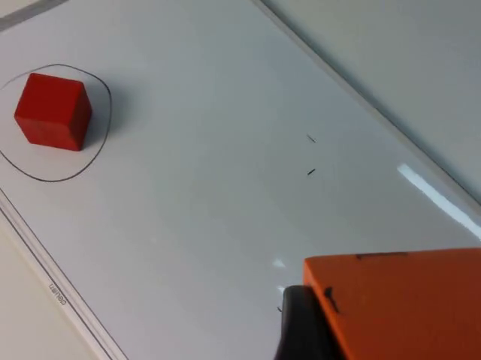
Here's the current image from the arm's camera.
1. Planning a pinch grasp on the red cube near (x=54, y=109): how wide is it? Roughly is fine. Tell me briefly.
My estimate is 67 mm.
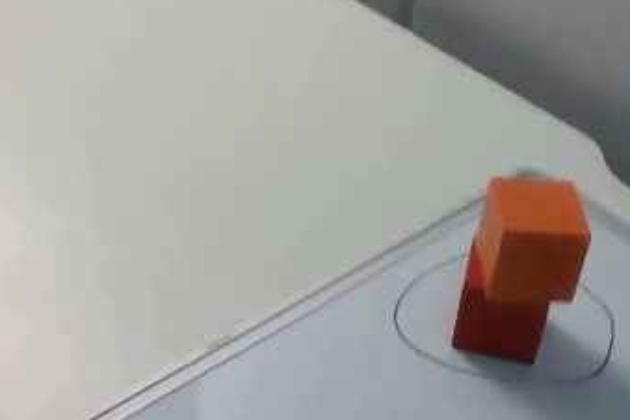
2. Planning a pinch grasp on the orange cube near (x=536, y=233): how wide is it? Roughly is fine. Tell me briefly.
My estimate is 64 mm.
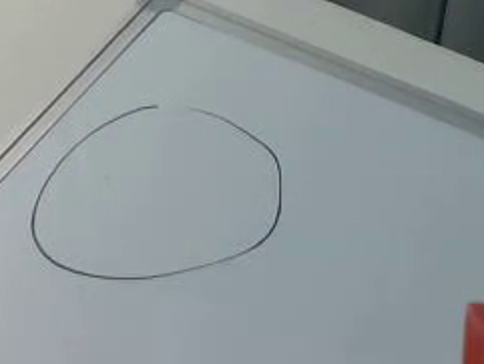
3. Planning a pinch grasp on the drawn circle near (x=167, y=190): how wide is it? Roughly is fine. Tell me briefly.
My estimate is 128 mm.
